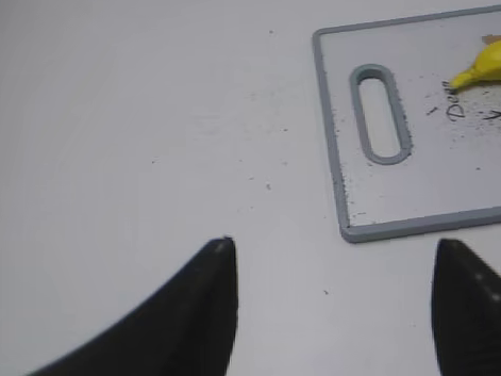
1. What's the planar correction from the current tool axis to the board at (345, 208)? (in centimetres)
1.1cm right and 11.1cm down
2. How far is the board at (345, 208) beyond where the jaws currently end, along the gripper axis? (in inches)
9.7in
